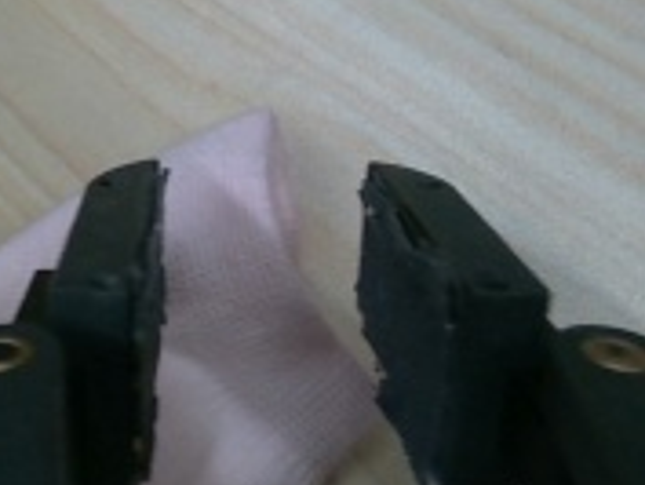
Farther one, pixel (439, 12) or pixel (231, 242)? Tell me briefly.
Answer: Pixel (439, 12) is further away.
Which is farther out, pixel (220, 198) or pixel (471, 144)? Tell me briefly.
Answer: Pixel (471, 144), I'd say.
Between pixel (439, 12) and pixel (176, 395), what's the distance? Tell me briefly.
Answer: Best guess: 0.090 m.
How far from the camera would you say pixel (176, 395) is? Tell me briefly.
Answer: I'd say 0.098 m.
